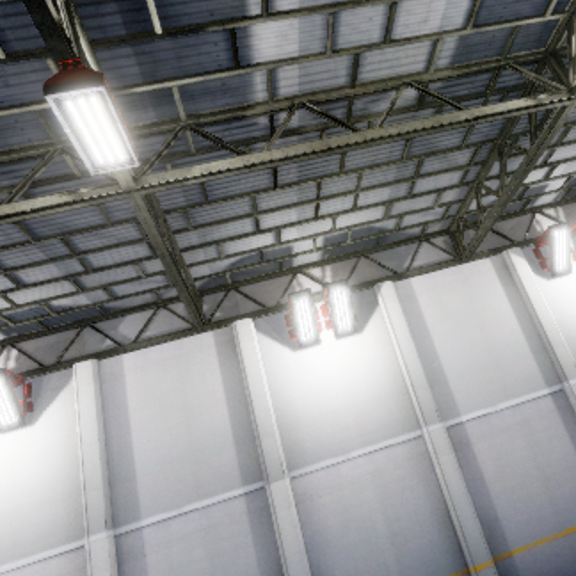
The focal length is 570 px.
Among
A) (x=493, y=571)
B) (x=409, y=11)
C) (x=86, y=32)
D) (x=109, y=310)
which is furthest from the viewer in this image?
(x=109, y=310)

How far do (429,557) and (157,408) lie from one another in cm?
729

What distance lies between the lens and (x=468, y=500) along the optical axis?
14040 mm

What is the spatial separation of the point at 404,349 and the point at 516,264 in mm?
4231

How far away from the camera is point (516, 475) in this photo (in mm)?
14398

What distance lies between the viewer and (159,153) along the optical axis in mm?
8829

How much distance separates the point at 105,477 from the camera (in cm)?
1451

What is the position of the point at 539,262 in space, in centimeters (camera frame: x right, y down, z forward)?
(746, -80, 1622)

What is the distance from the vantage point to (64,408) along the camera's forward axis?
1521cm

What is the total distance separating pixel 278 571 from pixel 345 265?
7475mm

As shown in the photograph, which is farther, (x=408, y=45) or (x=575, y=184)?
(x=575, y=184)

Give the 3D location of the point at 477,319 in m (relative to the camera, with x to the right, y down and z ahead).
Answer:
(5.31, 0.79, 15.70)

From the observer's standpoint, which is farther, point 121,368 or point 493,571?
point 121,368

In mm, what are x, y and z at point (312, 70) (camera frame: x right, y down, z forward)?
(394, -3490, 8634)

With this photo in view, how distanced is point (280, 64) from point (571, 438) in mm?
12084

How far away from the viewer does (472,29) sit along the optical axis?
8431 mm

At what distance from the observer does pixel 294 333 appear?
618 inches

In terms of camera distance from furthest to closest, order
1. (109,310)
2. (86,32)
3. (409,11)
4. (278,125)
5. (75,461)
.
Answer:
1. (109,310)
2. (75,461)
3. (278,125)
4. (409,11)
5. (86,32)

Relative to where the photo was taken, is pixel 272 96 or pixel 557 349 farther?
pixel 557 349

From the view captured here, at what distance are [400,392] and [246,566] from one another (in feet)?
17.2

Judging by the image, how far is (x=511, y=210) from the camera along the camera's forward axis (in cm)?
1661

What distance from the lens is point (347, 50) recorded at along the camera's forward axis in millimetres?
8295

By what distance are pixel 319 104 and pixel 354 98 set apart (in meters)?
0.78
